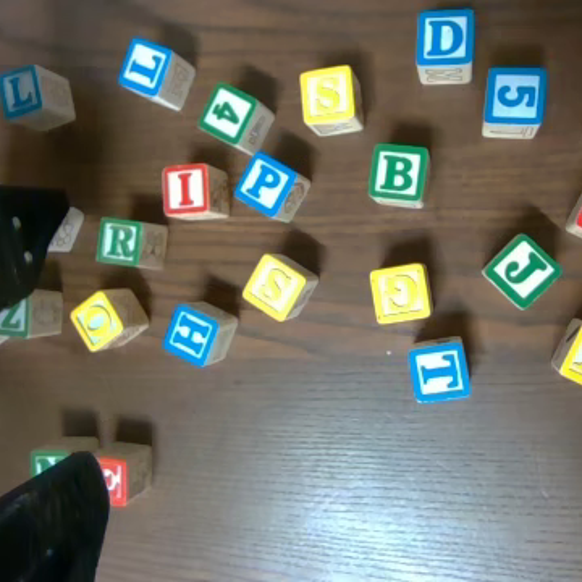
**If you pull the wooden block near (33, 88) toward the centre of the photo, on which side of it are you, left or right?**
right

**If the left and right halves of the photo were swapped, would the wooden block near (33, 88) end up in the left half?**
no

